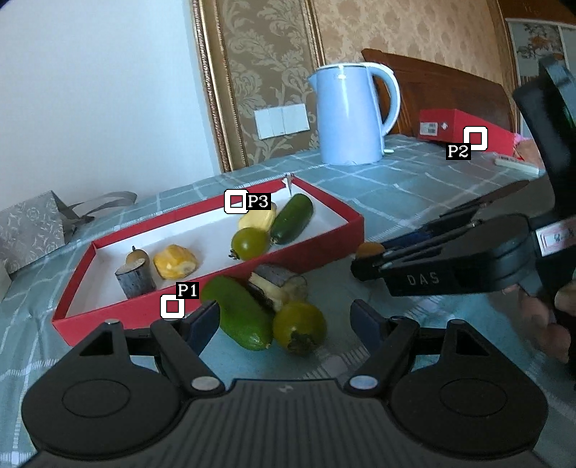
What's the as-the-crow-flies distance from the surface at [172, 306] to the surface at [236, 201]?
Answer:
Approximately 8.4 in.
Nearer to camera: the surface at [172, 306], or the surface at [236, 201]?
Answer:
Should be the surface at [172, 306].
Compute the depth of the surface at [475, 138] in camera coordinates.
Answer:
Somewhere near 22.4 in.
